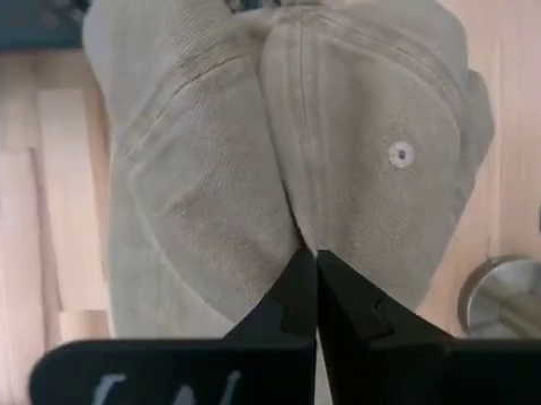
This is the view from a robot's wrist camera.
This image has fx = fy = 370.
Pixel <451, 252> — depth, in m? 0.336 meters
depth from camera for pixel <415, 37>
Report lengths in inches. 6.8 inches
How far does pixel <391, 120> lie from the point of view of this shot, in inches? 6.4 inches
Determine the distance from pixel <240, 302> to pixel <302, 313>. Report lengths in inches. 2.6 inches
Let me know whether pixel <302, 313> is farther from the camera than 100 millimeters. No
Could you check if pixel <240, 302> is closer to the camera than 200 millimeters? Yes
